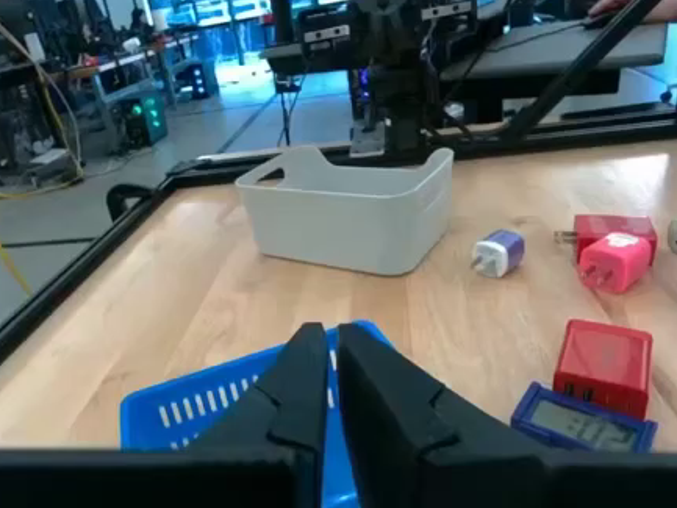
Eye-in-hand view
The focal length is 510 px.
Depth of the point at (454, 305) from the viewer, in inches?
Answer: 16.7 inches
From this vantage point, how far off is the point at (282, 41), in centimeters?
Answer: 120.0 centimeters
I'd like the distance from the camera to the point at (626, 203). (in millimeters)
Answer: 554 millimeters
